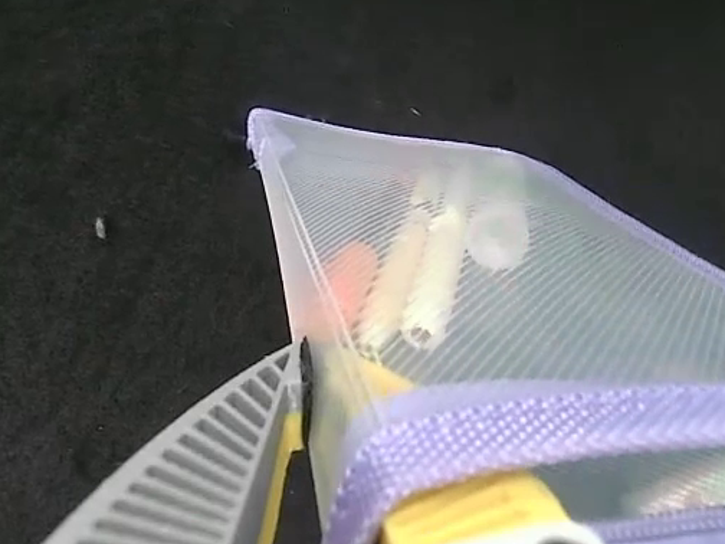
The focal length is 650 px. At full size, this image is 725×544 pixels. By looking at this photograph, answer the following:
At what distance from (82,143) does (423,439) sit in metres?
0.227

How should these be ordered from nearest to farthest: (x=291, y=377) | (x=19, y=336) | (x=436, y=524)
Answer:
(x=436, y=524)
(x=291, y=377)
(x=19, y=336)

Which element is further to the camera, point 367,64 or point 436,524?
point 367,64

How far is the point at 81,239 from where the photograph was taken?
265 millimetres

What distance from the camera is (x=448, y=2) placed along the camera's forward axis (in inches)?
11.51

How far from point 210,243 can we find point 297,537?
0.420ft

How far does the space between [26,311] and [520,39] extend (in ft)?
0.791

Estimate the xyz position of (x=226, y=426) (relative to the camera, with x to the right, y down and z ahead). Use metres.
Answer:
(-0.022, 0.025, 0.106)

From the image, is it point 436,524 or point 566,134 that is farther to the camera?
point 566,134

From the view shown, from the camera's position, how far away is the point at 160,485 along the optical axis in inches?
3.61

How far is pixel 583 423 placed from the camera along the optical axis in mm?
96

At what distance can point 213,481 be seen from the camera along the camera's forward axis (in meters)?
0.094

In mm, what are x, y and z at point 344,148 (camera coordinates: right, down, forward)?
(-7, -51, 267)

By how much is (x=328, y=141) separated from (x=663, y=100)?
0.553 feet

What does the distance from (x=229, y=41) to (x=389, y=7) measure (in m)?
0.072

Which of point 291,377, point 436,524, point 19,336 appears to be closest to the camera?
point 436,524

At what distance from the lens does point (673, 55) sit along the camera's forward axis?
12.31 inches

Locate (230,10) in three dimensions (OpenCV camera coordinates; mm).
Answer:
(-56, -110, 276)

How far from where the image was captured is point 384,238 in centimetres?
22.4

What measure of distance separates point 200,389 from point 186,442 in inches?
7.01

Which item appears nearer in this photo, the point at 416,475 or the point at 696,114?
the point at 416,475

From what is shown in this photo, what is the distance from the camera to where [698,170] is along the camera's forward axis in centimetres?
31.5

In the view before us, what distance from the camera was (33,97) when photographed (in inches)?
10.33
